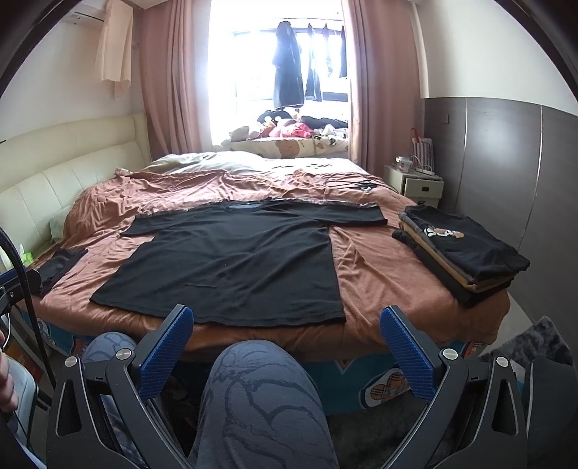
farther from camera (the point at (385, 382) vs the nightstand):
The nightstand.
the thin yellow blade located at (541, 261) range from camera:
Can't see any thin yellow blade.
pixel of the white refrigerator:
Can't see any white refrigerator.
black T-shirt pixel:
(238, 267)
